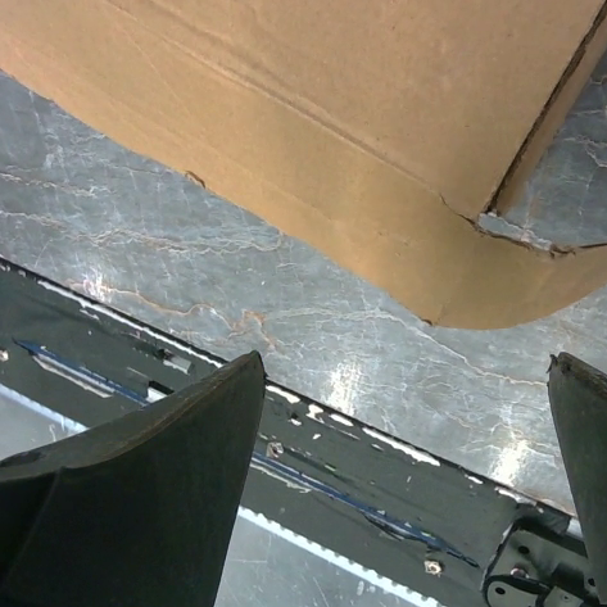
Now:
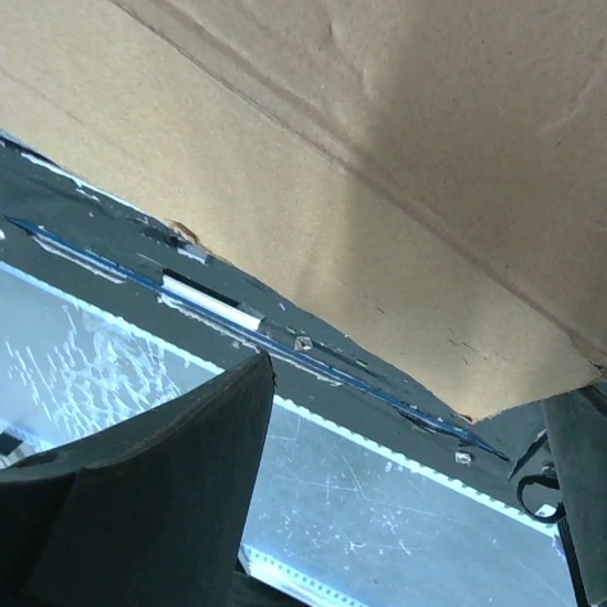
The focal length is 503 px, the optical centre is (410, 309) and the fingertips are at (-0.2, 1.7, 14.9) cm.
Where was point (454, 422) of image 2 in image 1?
[422, 527]
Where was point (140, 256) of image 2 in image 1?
[129, 369]
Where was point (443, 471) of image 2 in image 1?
[416, 589]
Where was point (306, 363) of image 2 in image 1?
[276, 470]
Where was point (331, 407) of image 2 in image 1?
[302, 519]
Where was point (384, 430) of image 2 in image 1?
[354, 542]
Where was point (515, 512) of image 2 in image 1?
out of view
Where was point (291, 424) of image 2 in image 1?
[263, 542]
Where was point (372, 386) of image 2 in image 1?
[341, 492]
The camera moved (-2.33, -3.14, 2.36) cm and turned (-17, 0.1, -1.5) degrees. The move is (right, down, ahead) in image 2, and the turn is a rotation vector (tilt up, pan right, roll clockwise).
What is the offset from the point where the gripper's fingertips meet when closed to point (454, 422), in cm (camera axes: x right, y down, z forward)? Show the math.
Match in image 1: (422, 527)
Lens distortion: small
With the camera's turn undone = (422, 527) rotated by (17, -0.1, 1.5) degrees = (417, 366)
Shift in y = 366 − 422 = -56 px
Pixels from centre = 366 − 309 = 57 px
Depth = (focal length × move down − pixels from centre × move ahead) ÷ shift = (503 × (-3.14) − 57 × 2.36) ÷ (-56) = (-1579.42 − 134.52) ÷ (-56) = -1713.94 ÷ (-56) = 30.6 cm
Right of the camera = (x − centre x) × depth ÷ focal length = (454 − 410) × 30.6 ÷ 503 = 2.7 cm
Down from the camera = (y − centre y) × depth ÷ focal length = (422 − 309) × 30.6 ÷ 503 = 6.9 cm
Offset = (right, down, depth) − fingertips = (2.7, 6.9, 30.6) − (-0.2, 1.7, 14.9) = (2.9, 5.2, 15.7) cm
Would the fingertips close on that exact spot? no
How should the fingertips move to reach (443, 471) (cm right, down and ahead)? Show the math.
Match in image 1: (416, 589)
Lens distortion: small
With the camera's turn undone = (416, 589) rotated by (17, -0.1, 1.5) degrees = (410, 417)
Shift in y = 417 − 471 = -54 px
Pixels from centre = 417 − 309 = 108 px
Depth = (focal length × move down − pixels from centre × move ahead) ÷ shift = (503 × (-3.14) − 108 × 2.36) ÷ (-54) = (-1579.42 − 254.88) ÷ (-54) = -1834.3 ÷ (-54) = 34.0 cm
Right of the camera = (x − centre x) × depth ÷ focal length = (443 − 410) × 34.0 ÷ 503 = 2.2 cm
Down from the camera = (y − centre y) × depth ÷ focal length = (471 − 309) × 34.0 ÷ 503 = 11.0 cm
Offset = (right, down, depth) − fingertips = (2.2, 11.0, 34.0) − (-0.2, 1.7, 14.9) = (2.4, 9.3, 19.1) cm
Would the fingertips close on that exact spot? no
